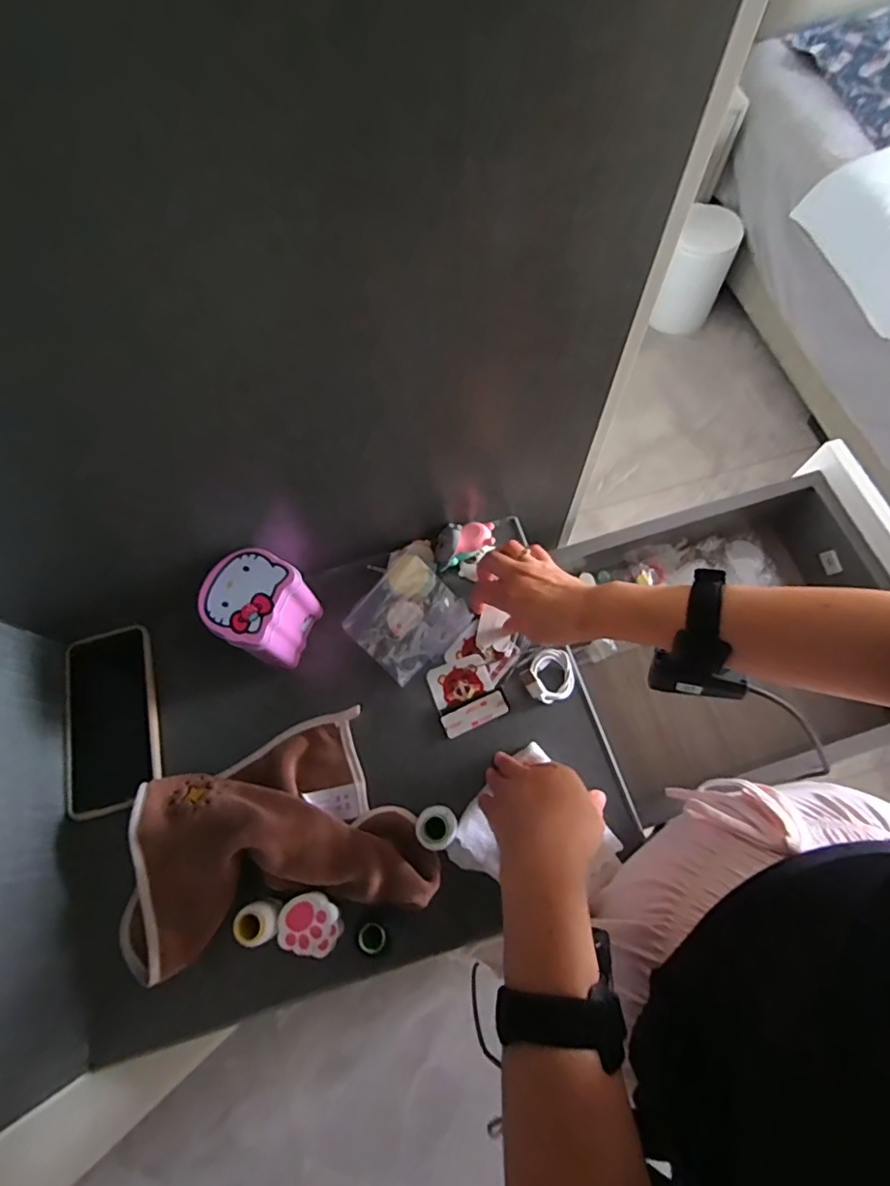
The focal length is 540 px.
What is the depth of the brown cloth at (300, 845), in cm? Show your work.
Edge pixels: (120, 949), (436, 855)
Physical span ≈ 27.5 cm
Apparent span = √((436 − 120)² + (949 − 855)²) = 330 px
Depth = focal length × physical span / apparent span = 540 × 27.5 / 330 = 45.0 cm
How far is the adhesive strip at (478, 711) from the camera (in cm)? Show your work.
Edge pixels: (443, 729), (505, 699)
Physical span ≈ 6.5 cm
Apparent span = √((505 − 443)² + (729 − 699)²) = 69 px
Depth = focal length × physical span / apparent span = 540 × 6.5 / 69 = 50.9 cm
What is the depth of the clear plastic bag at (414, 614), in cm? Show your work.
Edge pixels: (430, 546), (345, 632)
Physical span ≈ 11.9 cm
Apparent span = √((430 − 345)² + (632 − 546)²) = 121 px
Depth = focal length × physical span / apparent span = 540 × 11.9 / 121 = 53.1 cm
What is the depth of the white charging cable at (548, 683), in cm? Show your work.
Edge pixels: (547, 648), (547, 705)
Physical span ≈ 5.4 cm
Apparent span = 705 − 648 = 57 px
Depth = focal length × physical span / apparent span = 540 × 5.4 / 57 = 51.2 cm
